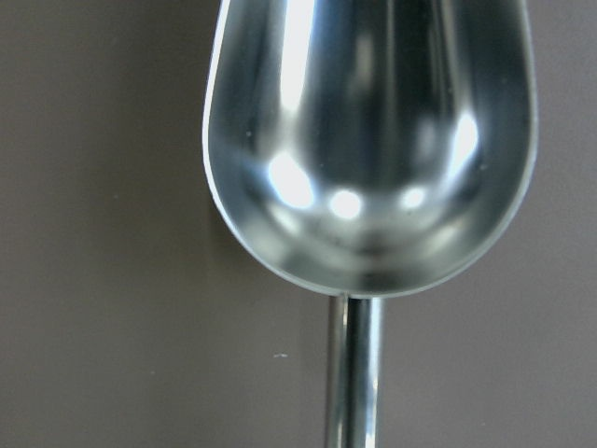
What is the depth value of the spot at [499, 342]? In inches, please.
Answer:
7.2 inches.
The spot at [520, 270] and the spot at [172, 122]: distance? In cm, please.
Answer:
15.2 centimeters.
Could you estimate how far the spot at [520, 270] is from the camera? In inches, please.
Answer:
6.9 inches.
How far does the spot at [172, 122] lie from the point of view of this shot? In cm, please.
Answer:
16.9 centimeters.
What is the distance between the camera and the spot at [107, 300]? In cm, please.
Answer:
18.8 centimeters.
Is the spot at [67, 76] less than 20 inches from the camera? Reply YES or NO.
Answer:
YES.
